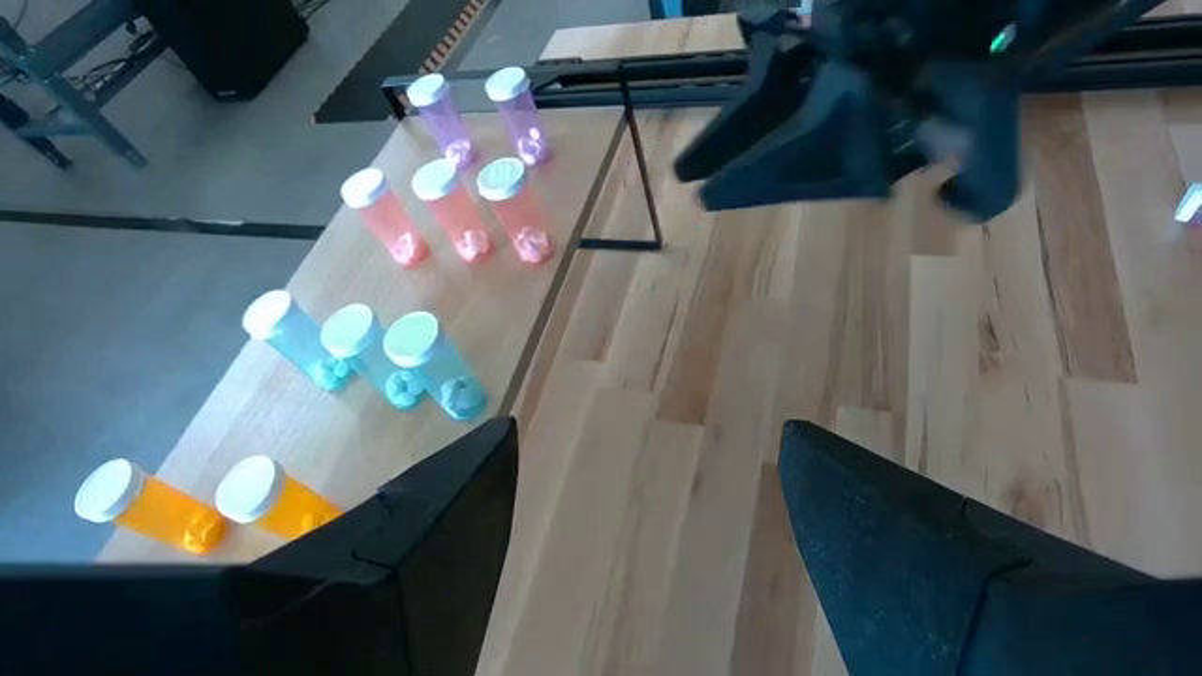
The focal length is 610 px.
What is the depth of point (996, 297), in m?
0.439
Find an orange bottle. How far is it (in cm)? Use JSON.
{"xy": [123, 498], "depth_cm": 25.9}
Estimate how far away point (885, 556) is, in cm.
7.5
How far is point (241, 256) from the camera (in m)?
2.202
